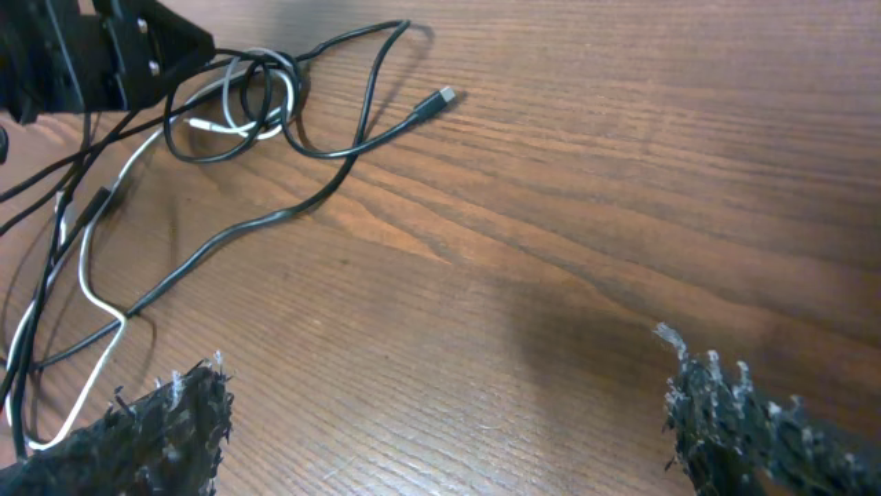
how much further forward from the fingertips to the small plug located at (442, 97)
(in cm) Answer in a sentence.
Along the tool axis, the small plug located at (442, 97) sits beyond the tool tip by 21.5cm.
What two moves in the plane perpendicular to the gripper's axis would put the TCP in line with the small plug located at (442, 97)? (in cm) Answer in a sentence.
For a straight-on approach to the small plug located at (442, 97), shift the end effector 0.2cm to the right and 4.1cm up.
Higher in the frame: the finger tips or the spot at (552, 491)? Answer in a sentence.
The finger tips are higher in the frame.
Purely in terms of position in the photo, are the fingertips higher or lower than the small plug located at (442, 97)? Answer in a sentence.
In the photo, the fingertips appear lower than the small plug located at (442, 97).
